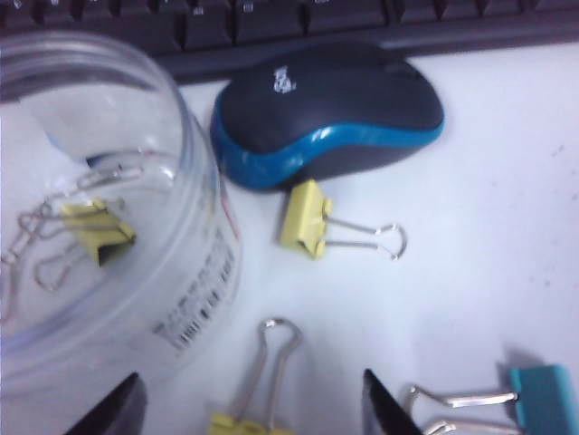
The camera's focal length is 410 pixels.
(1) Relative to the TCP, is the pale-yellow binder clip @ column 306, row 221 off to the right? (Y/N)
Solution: Y
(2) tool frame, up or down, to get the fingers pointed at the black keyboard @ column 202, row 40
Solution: To aim directly at the black keyboard @ column 202, row 40, the end effector must shift, in its own frame, up.
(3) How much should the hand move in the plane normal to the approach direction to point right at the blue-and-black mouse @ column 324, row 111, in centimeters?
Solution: You'd move 1.8 cm to the right and 3.6 cm up.
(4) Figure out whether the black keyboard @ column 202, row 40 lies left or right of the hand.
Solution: Going by the photo, left.
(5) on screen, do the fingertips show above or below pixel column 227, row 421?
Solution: In the shot, the fingertips are above pixel column 227, row 421.
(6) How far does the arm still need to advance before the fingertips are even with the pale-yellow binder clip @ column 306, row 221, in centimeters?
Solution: Something like 6.5 cm.
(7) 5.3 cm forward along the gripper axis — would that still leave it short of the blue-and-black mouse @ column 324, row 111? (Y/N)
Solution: Y
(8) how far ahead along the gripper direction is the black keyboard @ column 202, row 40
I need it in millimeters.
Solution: Still 146 mm.
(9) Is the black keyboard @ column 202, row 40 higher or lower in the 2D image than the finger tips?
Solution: The black keyboard @ column 202, row 40 is higher in the 2D image.
